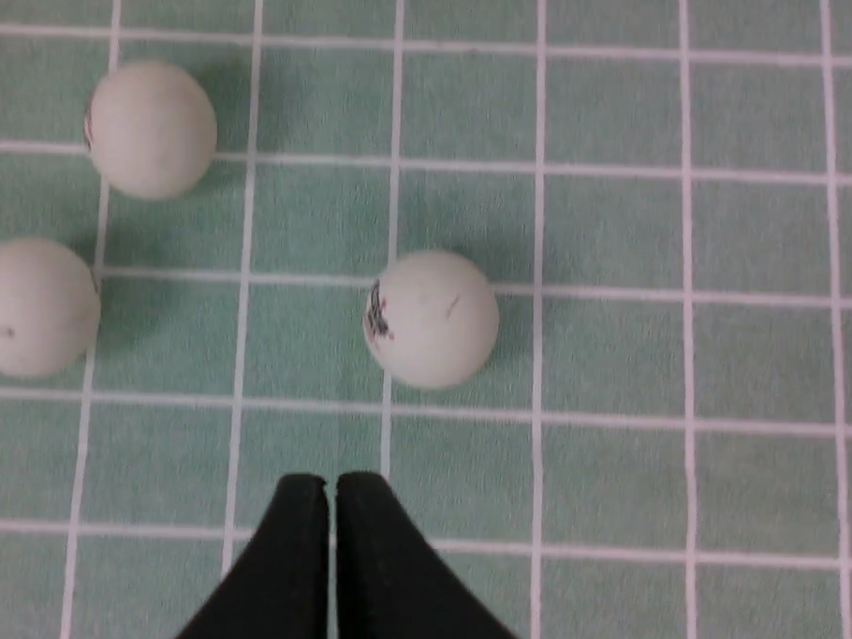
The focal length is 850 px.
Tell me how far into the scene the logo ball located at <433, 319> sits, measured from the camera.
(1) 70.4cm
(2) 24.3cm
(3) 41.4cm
(2) 24.3cm
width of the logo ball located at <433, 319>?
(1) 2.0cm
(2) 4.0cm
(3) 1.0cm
(2) 4.0cm
